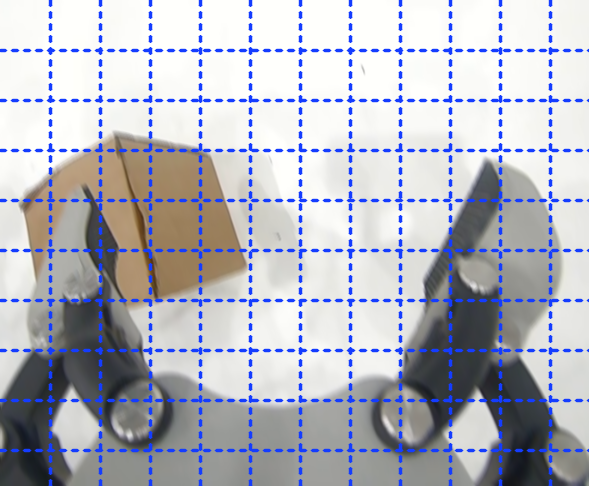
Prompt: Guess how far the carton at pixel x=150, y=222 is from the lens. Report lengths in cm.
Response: 17.0

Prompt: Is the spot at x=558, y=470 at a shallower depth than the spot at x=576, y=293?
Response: yes

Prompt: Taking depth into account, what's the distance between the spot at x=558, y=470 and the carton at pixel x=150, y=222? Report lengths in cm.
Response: 15.6

